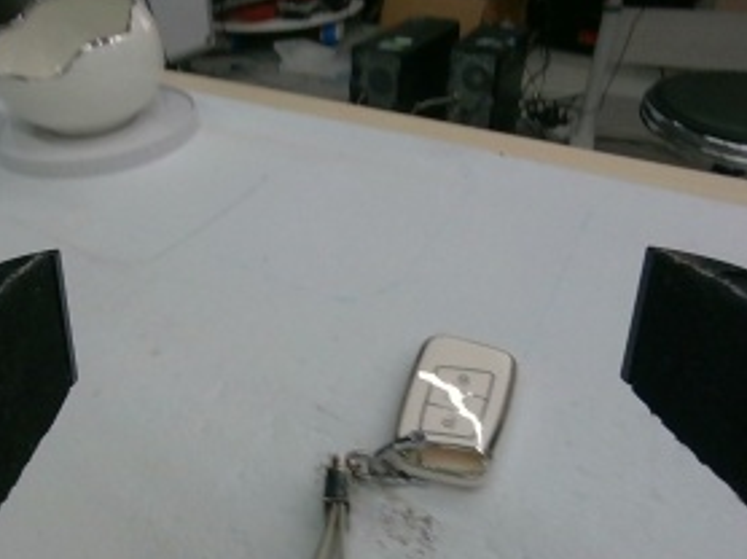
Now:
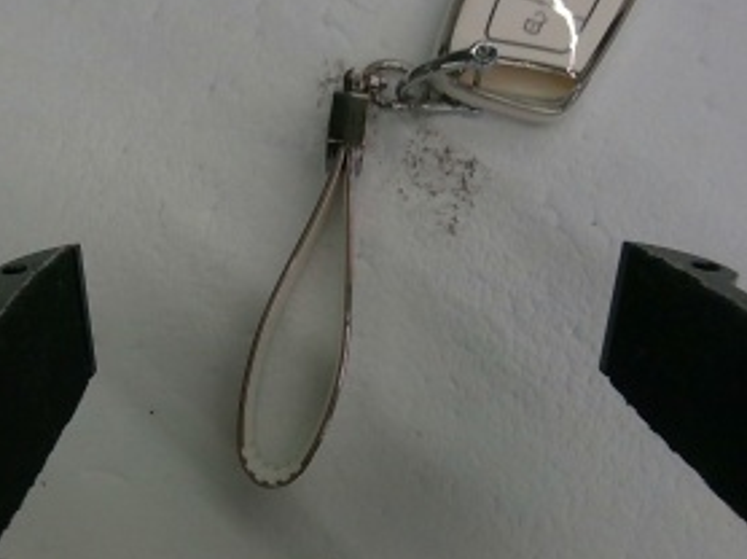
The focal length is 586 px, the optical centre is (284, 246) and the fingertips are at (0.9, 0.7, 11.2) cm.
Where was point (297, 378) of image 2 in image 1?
out of view
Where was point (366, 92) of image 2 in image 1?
[348, 468]
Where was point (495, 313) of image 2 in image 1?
out of view
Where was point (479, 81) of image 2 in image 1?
[421, 460]
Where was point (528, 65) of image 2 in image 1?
[450, 447]
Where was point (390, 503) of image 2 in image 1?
out of view
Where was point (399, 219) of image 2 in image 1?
out of view
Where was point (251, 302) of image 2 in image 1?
out of view
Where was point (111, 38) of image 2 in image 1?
[172, 443]
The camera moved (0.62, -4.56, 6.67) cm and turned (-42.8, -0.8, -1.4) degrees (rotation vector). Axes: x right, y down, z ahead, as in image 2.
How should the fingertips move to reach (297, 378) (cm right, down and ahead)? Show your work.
In image 1: out of view, so can't triangulate
Estimated depth ≈ 13.6 cm
Right of the camera = (x - centre x) · depth / focal length = (297 - 284) · 13.6 / 586 = 0.3 cm
Down from the camera = (y - centre y) · depth / focal length = (378 - 246) · 13.6 / 586 = 3.1 cm
From the fingertips = (right, down, depth) - fingertips = (0.3, 3.1, 13.6) - (0.9, 0.7, 11.2) = (-0.6, 2.4, 2.4) cm
Would the fingertips close on that exact spot? no
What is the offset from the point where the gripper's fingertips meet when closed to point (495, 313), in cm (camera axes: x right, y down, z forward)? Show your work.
In image 1: out of view, so can't triangulate
Estimated depth ≈ 13.6 cm
Right of the camera = (x - centre x) · depth / focal length = (495 - 284) · 13.6 / 586 = 4.9 cm
Down from the camera = (y - centre y) · depth / focal length = (313 - 246) · 13.6 / 586 = 1.6 cm
From the fingertips = (right, down, depth) - fingertips = (4.9, 1.6, 13.6) - (0.9, 0.7, 11.2) = (4.0, 0.9, 2.4) cm
Would the fingertips close on that exact spot? no
